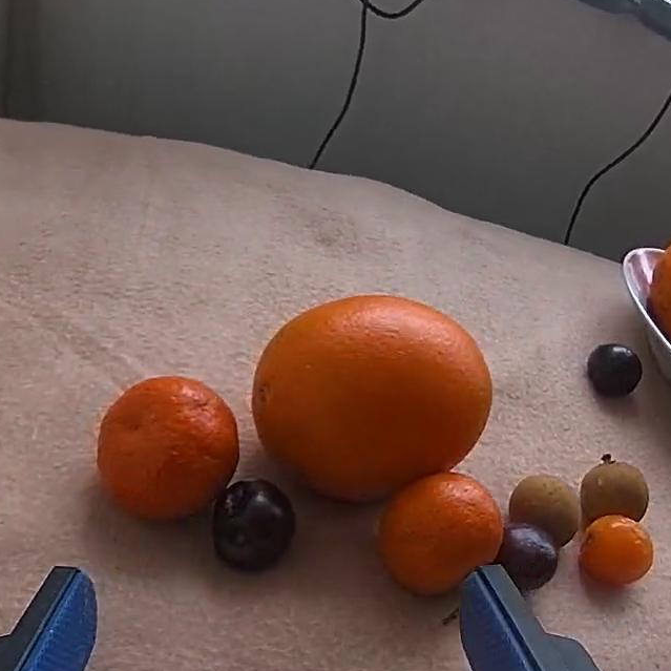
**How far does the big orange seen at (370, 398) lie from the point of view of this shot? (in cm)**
Approximately 17.7 centimeters.

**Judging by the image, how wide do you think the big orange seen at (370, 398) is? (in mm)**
Approximately 72 millimeters.

